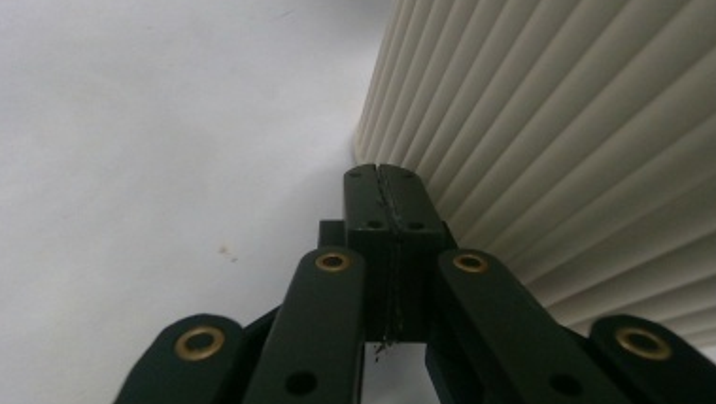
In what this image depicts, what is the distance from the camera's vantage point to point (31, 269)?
0.10 meters

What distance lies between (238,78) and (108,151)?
0.159ft

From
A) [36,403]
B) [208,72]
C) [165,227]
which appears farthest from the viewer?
[208,72]

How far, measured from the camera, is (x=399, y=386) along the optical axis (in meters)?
0.10

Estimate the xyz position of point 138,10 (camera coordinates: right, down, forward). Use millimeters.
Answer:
(-81, -71, 150)

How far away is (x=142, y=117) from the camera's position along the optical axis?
128 millimetres

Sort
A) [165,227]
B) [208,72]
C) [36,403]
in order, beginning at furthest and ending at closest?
[208,72], [165,227], [36,403]

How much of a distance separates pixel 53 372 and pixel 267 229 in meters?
0.06

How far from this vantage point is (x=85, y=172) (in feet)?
0.38

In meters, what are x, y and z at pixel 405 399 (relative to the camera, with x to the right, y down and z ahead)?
(0.012, 0.049, 0.101)

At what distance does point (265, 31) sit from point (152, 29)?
0.04m

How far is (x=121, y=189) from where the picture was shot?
0.379 feet

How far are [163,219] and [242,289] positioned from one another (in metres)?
0.03

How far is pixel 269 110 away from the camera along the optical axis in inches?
5.41

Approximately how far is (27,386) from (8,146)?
0.07 m

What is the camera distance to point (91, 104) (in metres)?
0.13

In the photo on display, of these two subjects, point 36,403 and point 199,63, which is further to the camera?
point 199,63

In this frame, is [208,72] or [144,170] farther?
[208,72]

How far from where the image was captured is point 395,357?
10.2cm

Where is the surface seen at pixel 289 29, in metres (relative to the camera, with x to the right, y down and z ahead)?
(-0.026, -0.067, 0.158)

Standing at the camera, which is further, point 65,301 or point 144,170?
point 144,170

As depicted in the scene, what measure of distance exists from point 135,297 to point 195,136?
52 millimetres

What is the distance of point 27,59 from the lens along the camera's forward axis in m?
0.13
